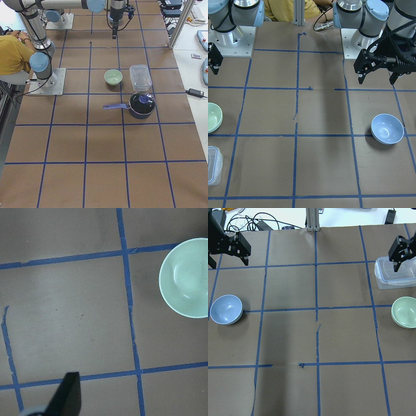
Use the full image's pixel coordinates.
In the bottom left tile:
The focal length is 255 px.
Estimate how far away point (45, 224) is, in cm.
45.7
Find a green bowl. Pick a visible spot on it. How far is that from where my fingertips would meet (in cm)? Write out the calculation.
Where the fingertips would meet: pixel (156, 376), depth ≈ 16.0 cm
Green bowl: pixel (200, 277), depth ≈ 47.7 cm
Ahead = object depth - fingertip depth = 47.7 - 16.0 = 31.7 cm
Right of the fingertips ≈ 10.6 cm
Down from the fingertips ≈ -7.1 cm
Distance = √(ahead² + right² + down²) = √(31.7² + 10.6² + (-7.1)²) = 34.2 cm
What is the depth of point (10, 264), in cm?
46.9
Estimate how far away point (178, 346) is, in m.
0.51
